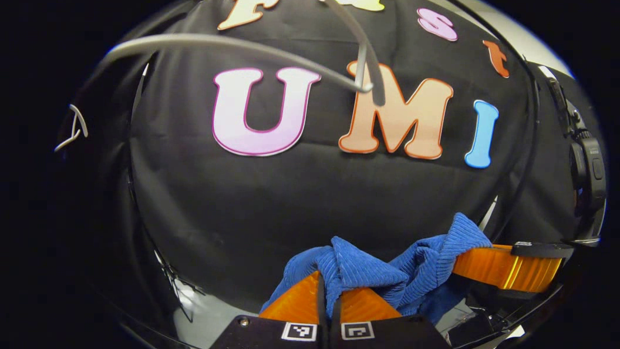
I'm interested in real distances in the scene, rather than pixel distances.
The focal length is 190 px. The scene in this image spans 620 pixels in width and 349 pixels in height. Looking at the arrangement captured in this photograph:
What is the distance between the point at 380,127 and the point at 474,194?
0.474 m

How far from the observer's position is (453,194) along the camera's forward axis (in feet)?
1.643

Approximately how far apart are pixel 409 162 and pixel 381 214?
20.1 cm

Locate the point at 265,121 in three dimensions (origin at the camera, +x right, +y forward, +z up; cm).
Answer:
(-12.2, 47.6, 16.2)

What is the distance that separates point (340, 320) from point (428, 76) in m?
0.601

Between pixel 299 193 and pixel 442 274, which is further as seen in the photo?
pixel 299 193

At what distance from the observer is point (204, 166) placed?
1.639ft

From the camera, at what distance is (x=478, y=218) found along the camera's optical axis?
51.0cm

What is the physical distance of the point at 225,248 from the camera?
0.586m

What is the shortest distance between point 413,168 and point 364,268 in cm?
46.8

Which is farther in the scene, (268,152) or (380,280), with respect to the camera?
(268,152)

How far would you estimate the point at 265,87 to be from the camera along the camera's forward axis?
450 millimetres

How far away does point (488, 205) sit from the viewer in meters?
0.487

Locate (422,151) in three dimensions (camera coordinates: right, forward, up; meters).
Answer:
(0.313, 0.457, 0.079)

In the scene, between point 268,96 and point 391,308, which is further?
point 268,96

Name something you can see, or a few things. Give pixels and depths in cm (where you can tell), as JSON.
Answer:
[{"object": "blue cloth", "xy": [364, 265], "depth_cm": 10.8}, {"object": "white hanger", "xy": [229, 42]}]

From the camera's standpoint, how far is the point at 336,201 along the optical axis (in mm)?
530

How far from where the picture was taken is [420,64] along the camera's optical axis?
0.372 m
